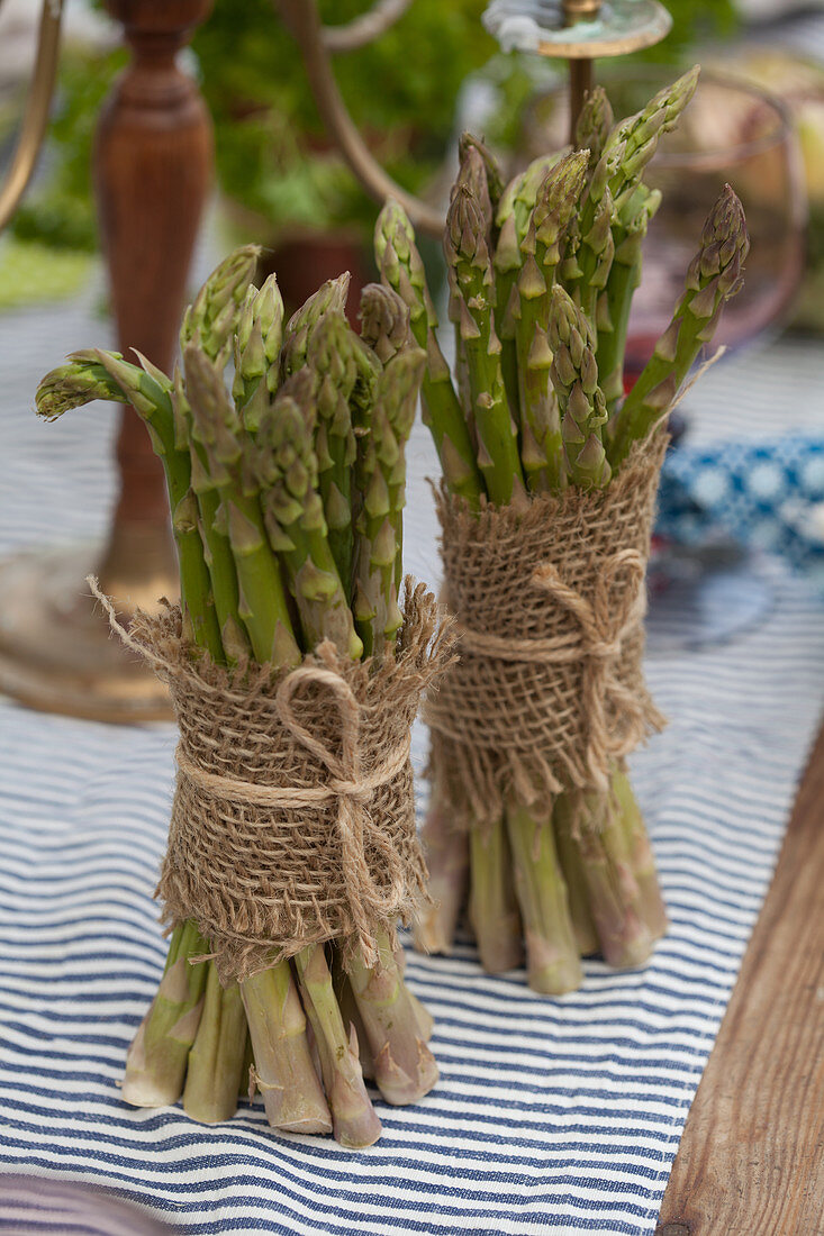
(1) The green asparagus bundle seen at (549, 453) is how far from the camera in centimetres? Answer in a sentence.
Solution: The green asparagus bundle seen at (549, 453) sits about 50.0 centimetres away.
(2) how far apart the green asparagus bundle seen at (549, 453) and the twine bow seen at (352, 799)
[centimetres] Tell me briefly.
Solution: Looks like 9.3 centimetres.
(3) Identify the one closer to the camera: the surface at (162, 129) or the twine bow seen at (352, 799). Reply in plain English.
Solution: The twine bow seen at (352, 799), by the look of it.
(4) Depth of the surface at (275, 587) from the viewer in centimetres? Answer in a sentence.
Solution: The camera is 45.5 centimetres from the surface at (275, 587).
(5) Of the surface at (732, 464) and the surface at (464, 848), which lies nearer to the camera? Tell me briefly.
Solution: The surface at (464, 848).
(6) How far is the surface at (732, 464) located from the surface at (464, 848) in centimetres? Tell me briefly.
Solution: roughly 19.0 centimetres
